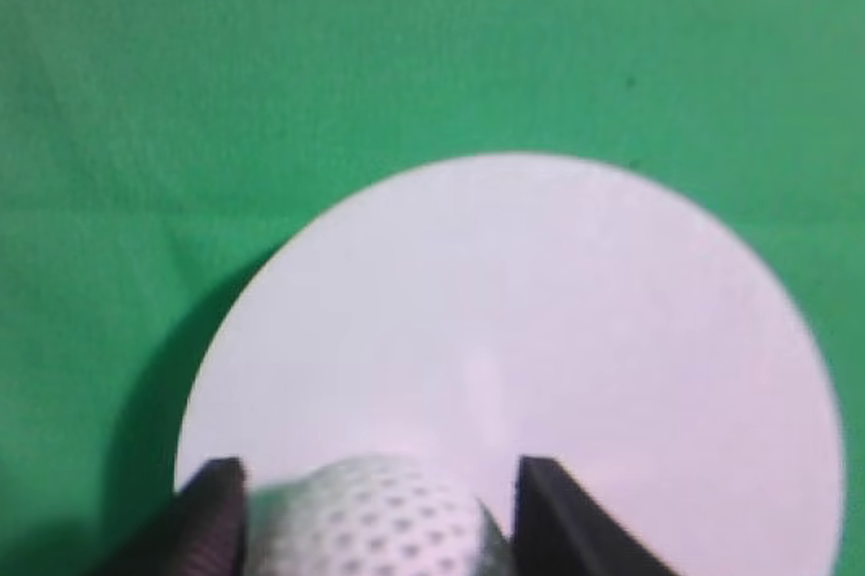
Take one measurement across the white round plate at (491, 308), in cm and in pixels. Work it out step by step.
Actual span ≈ 11.2 cm
Edge pixels: (249, 286), (842, 444)
Span in pixels = √((842 - 249)² + (444 - 286)²) = 614 px
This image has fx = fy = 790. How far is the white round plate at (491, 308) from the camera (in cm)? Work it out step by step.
Depth = focal length × actual span / span in pixels = 790 × 11.2 / 614 = 14.4 cm
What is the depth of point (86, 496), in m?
0.166
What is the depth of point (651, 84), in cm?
15.2
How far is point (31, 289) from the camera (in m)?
0.169
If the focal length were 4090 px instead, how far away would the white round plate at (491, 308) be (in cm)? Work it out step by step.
Depth = focal length × actual span / span in pixels = 4090 × 11.2 / 614 = 74.6 cm
